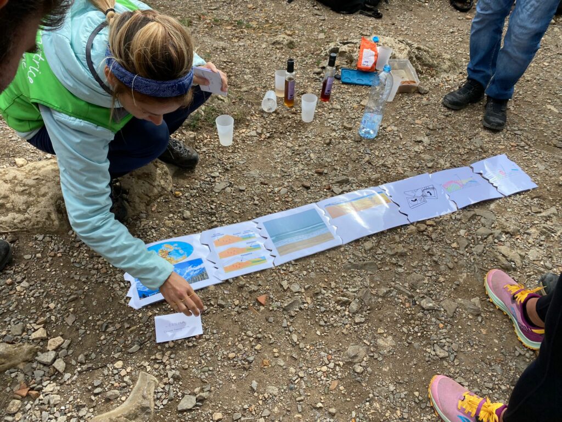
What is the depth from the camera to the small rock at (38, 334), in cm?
184.7
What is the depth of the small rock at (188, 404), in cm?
168.8
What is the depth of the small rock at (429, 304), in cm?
209.4
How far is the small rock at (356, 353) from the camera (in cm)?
189.3
